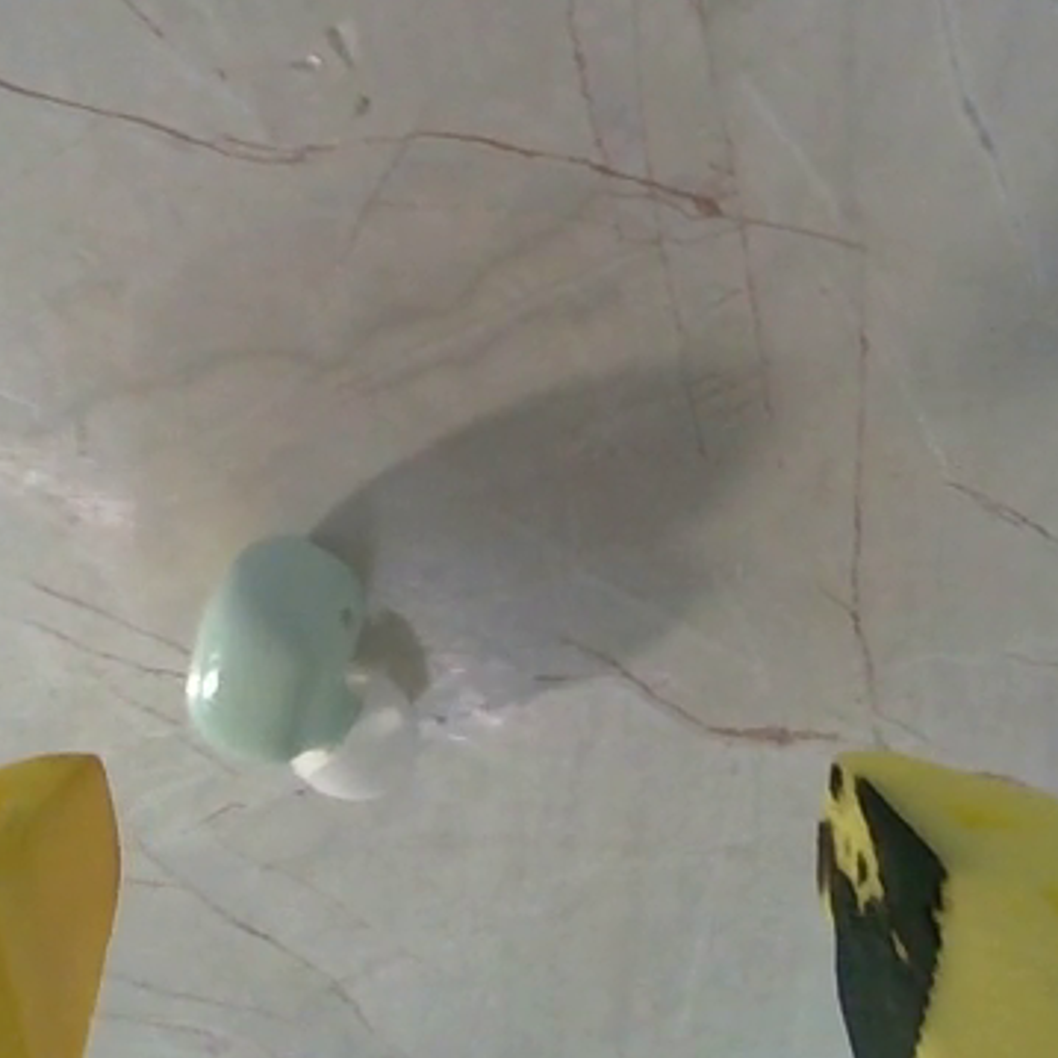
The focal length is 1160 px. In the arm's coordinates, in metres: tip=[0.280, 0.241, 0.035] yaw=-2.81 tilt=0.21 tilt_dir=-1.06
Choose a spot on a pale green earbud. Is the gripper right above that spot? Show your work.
Pale green earbud: at (278, 667)
Going straight down, the gripper lands at: (471, 670)
Error right in the picture ≈ -0.017 m
Error up in the picture ≈ 0.005 m
Picture right, in the arm's axes = (cos(yaw), sin(yaw)) = (cos(-2.81), sin(-2.81)) = (-0.946, -0.326)
Picture up, in the arm's axes = (-sin(yaw), cos(yaw)) = (0.326, -0.946)
Move = error right × picture right + error up × picture up = -0.017 × (-0.946, -0.326) + 0.005 × (0.326, -0.946) = (0.018, 0.001) m
New position = tip + move = (0.280, 0.241) + (0.018, 0.001) = (0.298, 0.242) m
Distance to move = √(0.018² + 0.001²) = 0.018 m
Lined up (within 0.02 m)? 0.018 < 0.02, so yes
